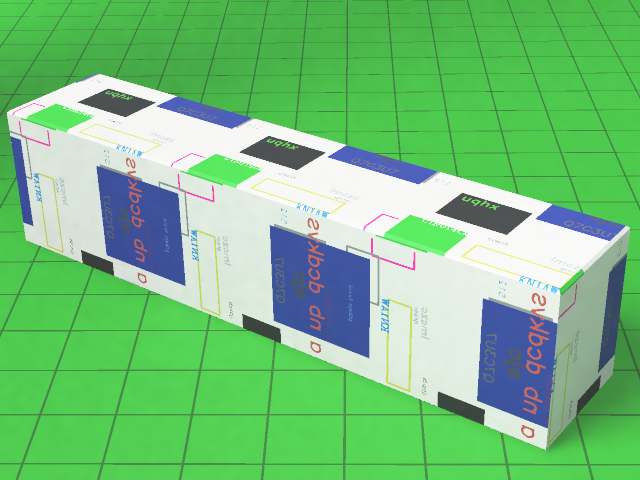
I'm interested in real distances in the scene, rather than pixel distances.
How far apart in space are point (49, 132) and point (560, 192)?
6.90 inches

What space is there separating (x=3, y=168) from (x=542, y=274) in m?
0.237

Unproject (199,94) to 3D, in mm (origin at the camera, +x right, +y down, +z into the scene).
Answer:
(-50, -60, 511)

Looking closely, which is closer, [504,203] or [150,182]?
[504,203]

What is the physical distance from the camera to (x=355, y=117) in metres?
0.488

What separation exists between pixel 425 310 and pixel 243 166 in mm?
70

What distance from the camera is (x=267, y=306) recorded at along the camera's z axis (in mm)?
345

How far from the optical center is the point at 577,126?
0.477 meters

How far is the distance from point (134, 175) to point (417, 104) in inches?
6.84

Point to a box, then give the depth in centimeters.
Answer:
(331, 250), 32.1 centimeters

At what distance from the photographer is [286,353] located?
344 mm

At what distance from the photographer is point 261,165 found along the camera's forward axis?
13.51 inches

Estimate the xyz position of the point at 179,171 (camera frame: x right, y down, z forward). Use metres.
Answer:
(-0.039, -0.019, 0.344)

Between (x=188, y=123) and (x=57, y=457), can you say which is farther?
(x=188, y=123)

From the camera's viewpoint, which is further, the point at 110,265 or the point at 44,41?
the point at 44,41

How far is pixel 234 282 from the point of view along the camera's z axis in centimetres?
34.9

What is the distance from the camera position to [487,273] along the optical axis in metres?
0.293

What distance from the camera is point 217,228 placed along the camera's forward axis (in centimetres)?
34.4
